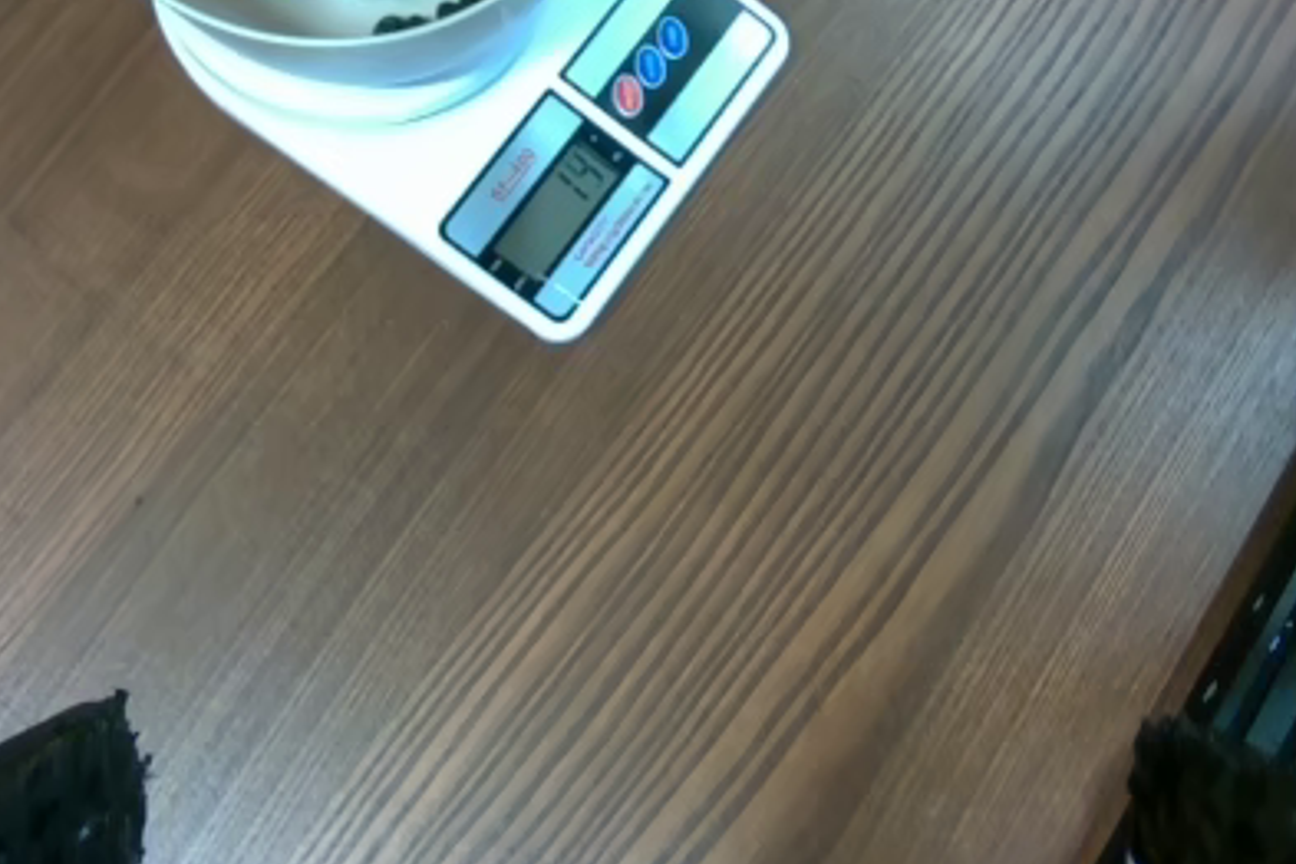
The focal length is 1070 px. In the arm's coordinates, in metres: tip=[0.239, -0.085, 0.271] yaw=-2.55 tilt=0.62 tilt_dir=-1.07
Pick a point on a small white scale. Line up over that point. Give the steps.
Small white scale: pixel (532, 183)
Where the gripper would land: (607, 619)
Gap right in the picture ≈ -0.029 m
Gap up in the picture ≈ 0.152 m
Picture right, in the arm's axes = (cos(yaw), sin(yaw)) = (cos(-2.55), sin(-2.55)) = (-0.830, -0.558)
Picture up, in the arm's axes = (-sin(yaw), cos(yaw)) = (0.558, -0.830)
Move = gap right × picture right + gap up × picture up = -0.029 × (-0.830, -0.558) + 0.152 × (0.558, -0.830) = (0.109, -0.110) m
Target = tip + move = (0.239, -0.085) + (0.109, -0.110) = (0.348, -0.195) m
Length of the move = √(0.109² + (-0.110)²) = 0.155 m
Lined up already (within 0.02 m)? 0.155 ≥ 0.02, so no
